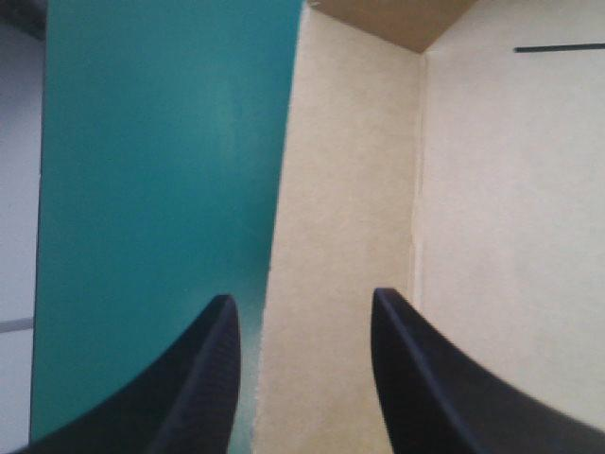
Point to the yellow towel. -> I can't find the yellow towel in this picture.
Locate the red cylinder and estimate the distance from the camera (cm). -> I can't tell, because I don't see any red cylinder.
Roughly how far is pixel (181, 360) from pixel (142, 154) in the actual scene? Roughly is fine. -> approx 35 centimeters
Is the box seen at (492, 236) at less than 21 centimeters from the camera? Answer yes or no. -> No
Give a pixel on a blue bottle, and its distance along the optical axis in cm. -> I can't answer that: there isn't a blue bottle in the photo.
